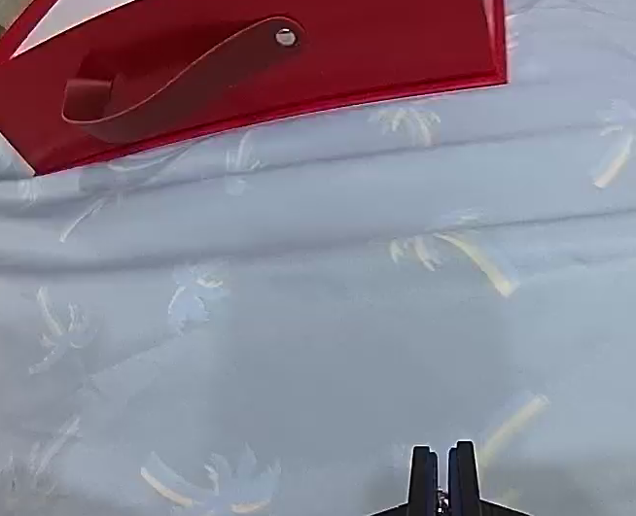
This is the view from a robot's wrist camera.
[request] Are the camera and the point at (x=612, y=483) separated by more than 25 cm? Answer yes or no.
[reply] No
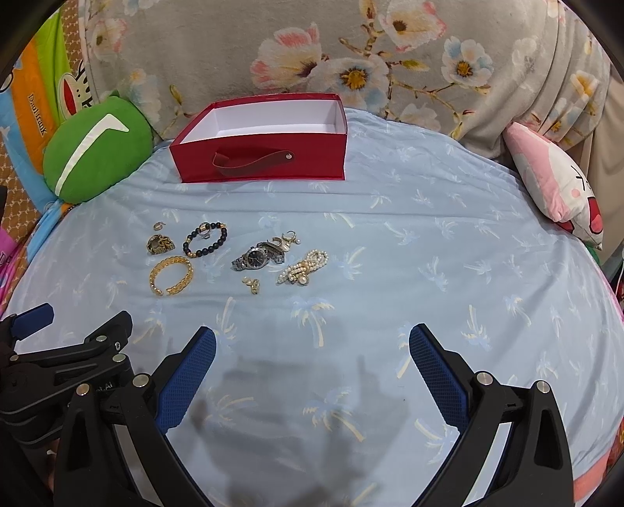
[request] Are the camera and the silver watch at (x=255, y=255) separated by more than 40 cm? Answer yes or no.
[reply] No
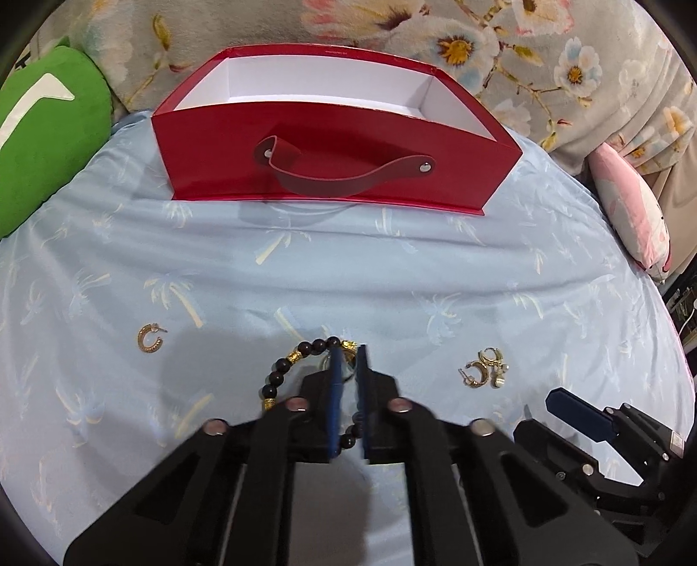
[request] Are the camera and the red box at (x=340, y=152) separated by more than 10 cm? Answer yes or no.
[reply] Yes
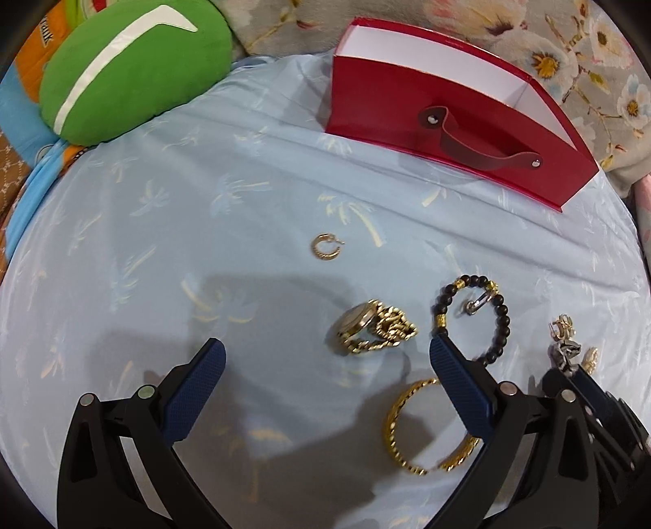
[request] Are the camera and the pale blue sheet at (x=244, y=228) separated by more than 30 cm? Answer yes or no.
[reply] No
